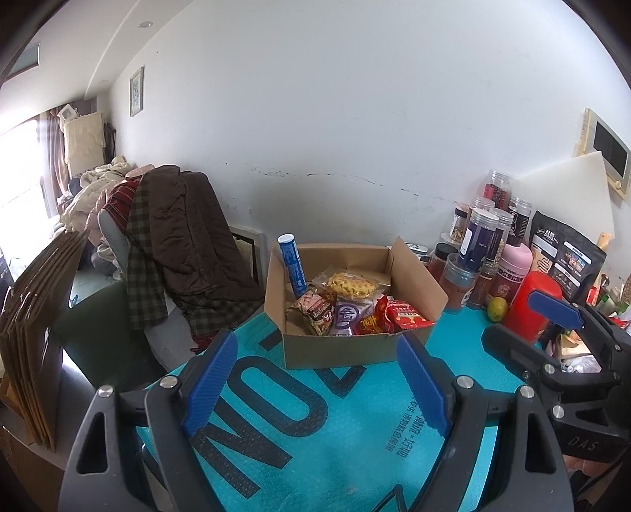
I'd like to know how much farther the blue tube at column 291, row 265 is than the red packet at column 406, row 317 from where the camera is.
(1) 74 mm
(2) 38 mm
1

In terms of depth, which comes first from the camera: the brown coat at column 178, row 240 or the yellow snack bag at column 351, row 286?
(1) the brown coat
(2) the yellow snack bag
2

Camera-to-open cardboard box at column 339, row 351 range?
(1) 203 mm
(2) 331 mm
2

